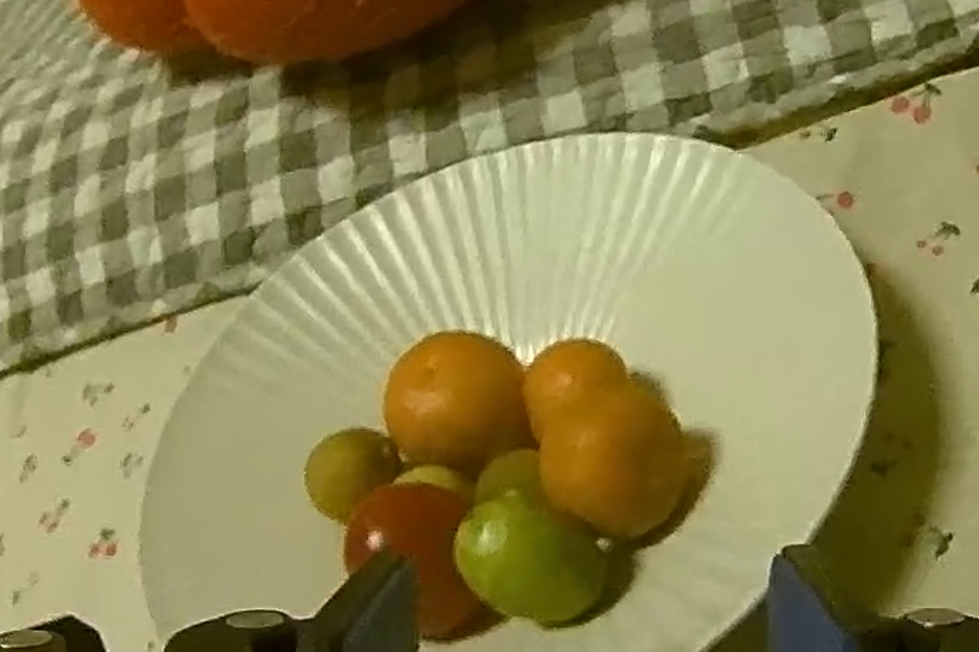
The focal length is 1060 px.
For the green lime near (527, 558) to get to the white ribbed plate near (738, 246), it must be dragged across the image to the right.
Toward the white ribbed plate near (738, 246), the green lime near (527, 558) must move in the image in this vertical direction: up.
